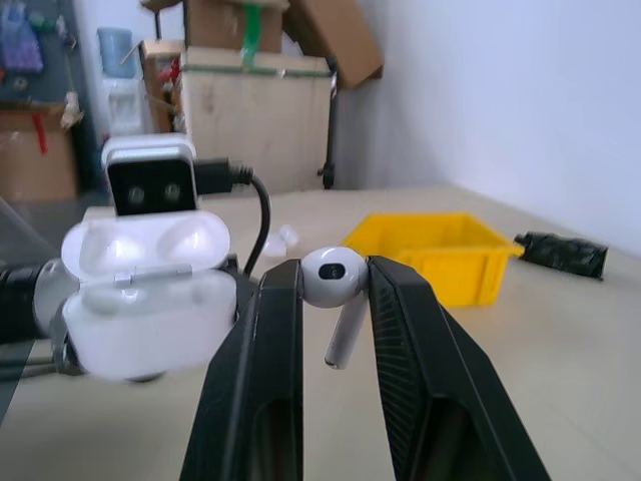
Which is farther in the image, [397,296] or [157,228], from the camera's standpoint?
[157,228]

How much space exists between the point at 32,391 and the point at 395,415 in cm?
35.3

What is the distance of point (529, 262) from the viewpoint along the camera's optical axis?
23.51 inches

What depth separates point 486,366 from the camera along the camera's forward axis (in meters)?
0.06

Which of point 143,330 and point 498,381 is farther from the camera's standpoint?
point 143,330

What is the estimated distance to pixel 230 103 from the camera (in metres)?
1.12

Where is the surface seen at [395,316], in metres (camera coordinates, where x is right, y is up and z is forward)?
(0.015, -0.014, 0.072)

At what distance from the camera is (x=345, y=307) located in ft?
0.35

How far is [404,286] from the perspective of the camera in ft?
0.25

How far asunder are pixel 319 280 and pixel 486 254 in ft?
1.29

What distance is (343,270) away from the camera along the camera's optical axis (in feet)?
0.32

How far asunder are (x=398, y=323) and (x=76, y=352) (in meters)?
0.11

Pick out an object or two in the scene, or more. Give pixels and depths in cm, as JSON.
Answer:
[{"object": "earbud", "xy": [337, 291], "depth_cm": 9.7}]

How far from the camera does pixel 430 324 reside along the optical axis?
0.07 meters

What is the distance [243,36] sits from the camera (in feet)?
3.56

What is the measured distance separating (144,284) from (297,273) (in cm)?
6.5

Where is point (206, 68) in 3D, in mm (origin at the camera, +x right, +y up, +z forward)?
(-287, 456, 1054)

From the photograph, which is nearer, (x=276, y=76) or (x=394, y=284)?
(x=394, y=284)
